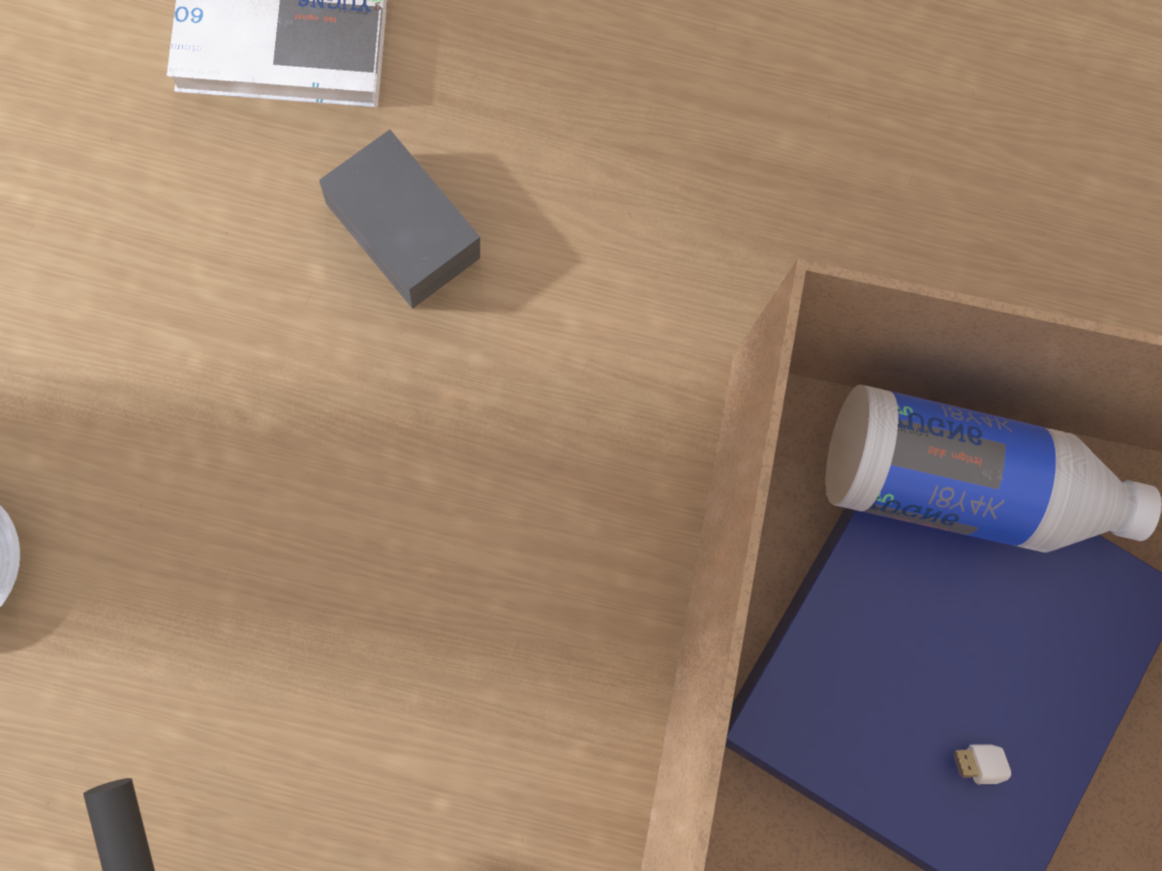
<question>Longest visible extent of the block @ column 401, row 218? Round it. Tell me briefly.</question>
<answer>I'd guess 9 centimetres.</answer>
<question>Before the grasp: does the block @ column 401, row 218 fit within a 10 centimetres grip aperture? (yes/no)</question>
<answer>yes</answer>
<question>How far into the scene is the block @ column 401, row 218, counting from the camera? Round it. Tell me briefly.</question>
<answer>Approximately 78 centimetres.</answer>
